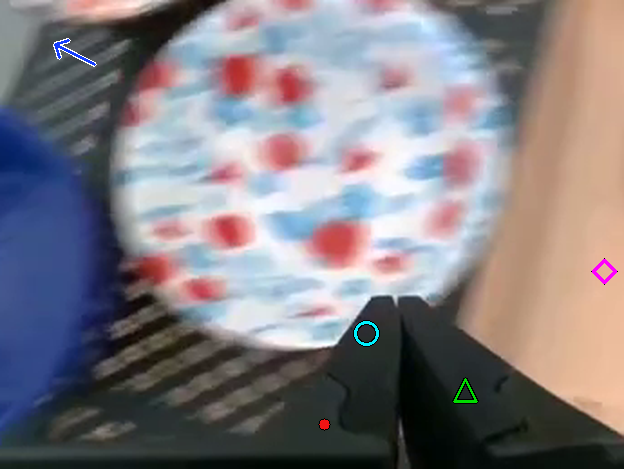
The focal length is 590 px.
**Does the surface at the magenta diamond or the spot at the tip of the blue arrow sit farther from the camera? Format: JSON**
{"estimate": "surface at the magenta diamond"}

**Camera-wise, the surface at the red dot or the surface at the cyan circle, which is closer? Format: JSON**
{"estimate": "surface at the red dot"}

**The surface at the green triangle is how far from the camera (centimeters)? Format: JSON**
{"estimate_cm": 6.8}

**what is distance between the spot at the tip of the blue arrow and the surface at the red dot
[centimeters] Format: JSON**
{"estimate_cm": 26.2}

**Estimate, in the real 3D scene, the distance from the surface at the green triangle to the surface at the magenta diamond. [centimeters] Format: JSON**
{"estimate_cm": 30.6}

